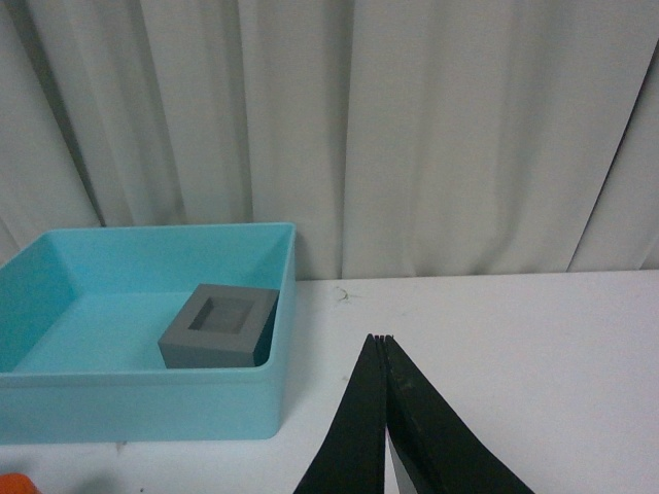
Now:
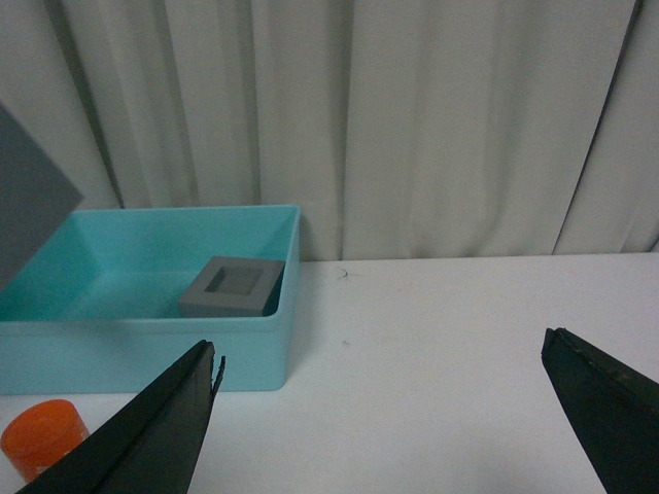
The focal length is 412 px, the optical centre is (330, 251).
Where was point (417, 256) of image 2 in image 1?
[422, 274]
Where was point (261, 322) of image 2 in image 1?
[251, 373]
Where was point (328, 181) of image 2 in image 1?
[327, 197]
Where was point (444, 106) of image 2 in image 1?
[454, 115]
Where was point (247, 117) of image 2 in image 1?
[236, 129]
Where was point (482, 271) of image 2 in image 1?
[493, 291]
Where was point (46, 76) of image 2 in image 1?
[10, 85]
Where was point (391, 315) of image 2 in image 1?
hidden
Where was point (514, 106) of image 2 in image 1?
[531, 115]
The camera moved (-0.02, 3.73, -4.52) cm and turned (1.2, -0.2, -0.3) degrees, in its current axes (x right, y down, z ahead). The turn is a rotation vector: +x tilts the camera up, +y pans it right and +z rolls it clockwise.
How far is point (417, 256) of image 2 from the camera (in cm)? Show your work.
Match in image 1: (422, 274)
Lens distortion: small
Corrected for the turn = (422, 274) rotated by (-1.2, 0.2, 0.3) degrees = (423, 283)
Shift in y = 283 − 256 = 27 px
Pixels from centre = 283 − 251 = 32 px
Depth = (focal length × move down − pixels from centre × move ahead) / shift = (412 × 3.73 − 32 × (-4.52)) / 27 = (1536.76 − (-144.64)) / 27 = 1681.4 / 27 = 62.3 cm
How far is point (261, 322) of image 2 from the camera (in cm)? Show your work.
Match in image 1: (251, 373)
Lens distortion: small
Corrected for the turn = (251, 373) rotated by (-1.2, 0.2, 0.3) degrees = (251, 382)
Shift in y = 382 − 322 = 60 px
Pixels from centre = 382 − 251 = 131 px
Depth = (focal length × move down − pixels from centre × move ahead) / shift = (412 × 3.73 − 131 × (-4.52)) / 60 = (1536.76 − (-592.12)) / 60 = 2128.88 / 60 = 35.5 cm
